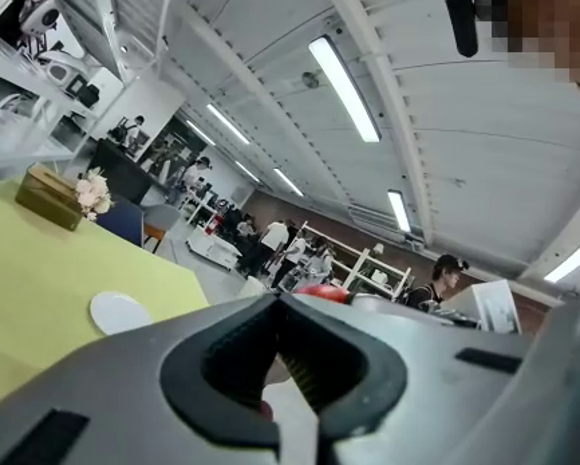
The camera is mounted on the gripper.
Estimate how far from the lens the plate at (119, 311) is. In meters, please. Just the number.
0.37
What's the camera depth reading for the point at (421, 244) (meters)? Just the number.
3.98
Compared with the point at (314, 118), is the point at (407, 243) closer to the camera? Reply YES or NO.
NO.
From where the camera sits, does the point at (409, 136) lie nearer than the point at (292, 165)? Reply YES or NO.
YES.
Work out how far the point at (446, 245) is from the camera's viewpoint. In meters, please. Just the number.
3.87
